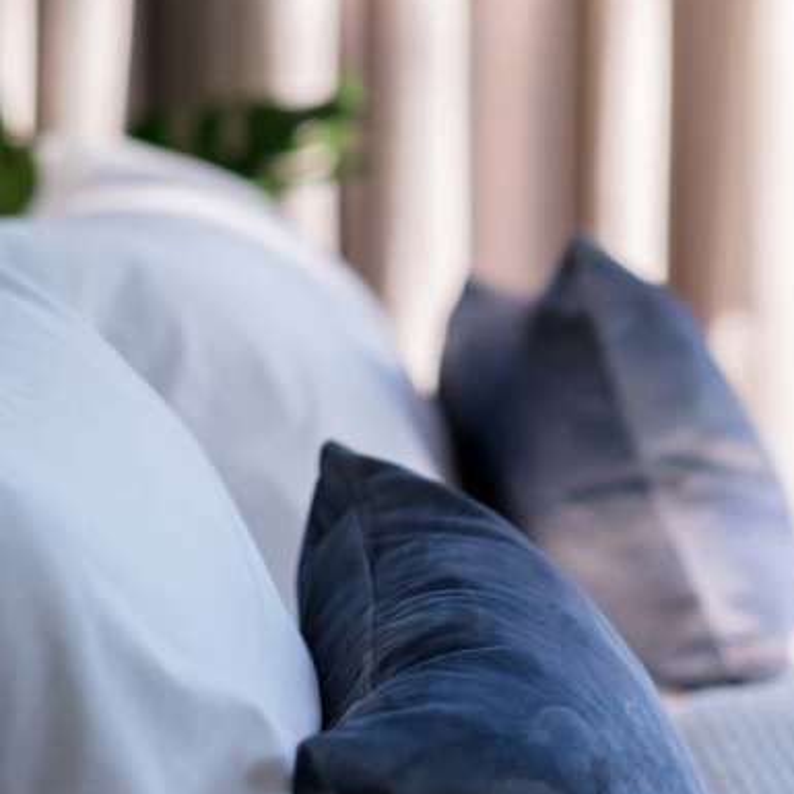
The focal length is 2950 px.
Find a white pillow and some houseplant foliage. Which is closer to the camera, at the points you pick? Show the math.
White pillow: at (227, 326), depth ≈ 264.0 cm
Houseplant foliage: at (267, 137), depth ≈ 400.5 cm
Compare the depths: 264.0 < 400.5
Answer: white pillow
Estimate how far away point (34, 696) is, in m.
1.748
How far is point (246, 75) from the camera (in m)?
4.276
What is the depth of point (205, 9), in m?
4.345
